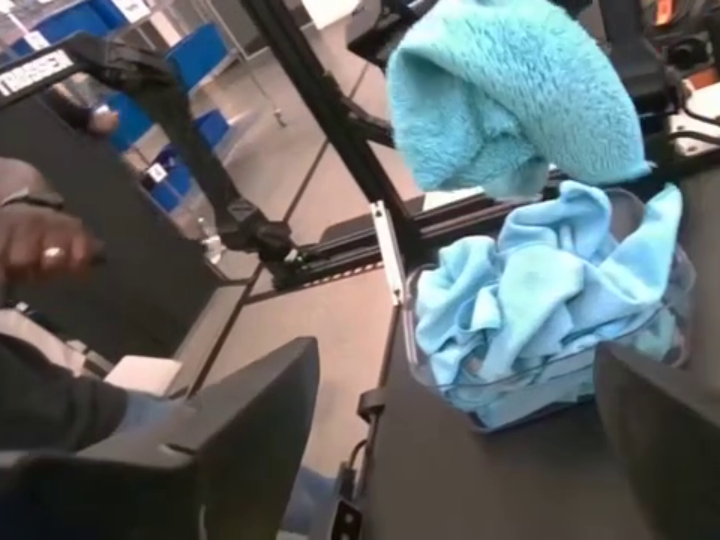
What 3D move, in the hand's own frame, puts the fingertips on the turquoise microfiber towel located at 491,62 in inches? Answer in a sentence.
The TCP reaches the turquoise microfiber towel located at 491,62 after a tool-frame translation of 1.0 inches to the right, 2.7 inches up and 6.4 inches forward.
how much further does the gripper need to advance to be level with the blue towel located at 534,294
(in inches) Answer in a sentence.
The remaining forward travel before the fingers are even with the blue towel located at 534,294 is 10.7 inches.
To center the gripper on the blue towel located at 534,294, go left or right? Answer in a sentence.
Relative to my fingers, the blue towel located at 534,294 is on my right.
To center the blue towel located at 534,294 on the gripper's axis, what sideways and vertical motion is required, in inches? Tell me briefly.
Shift 3.4 inches to the right and 4.0 inches down.
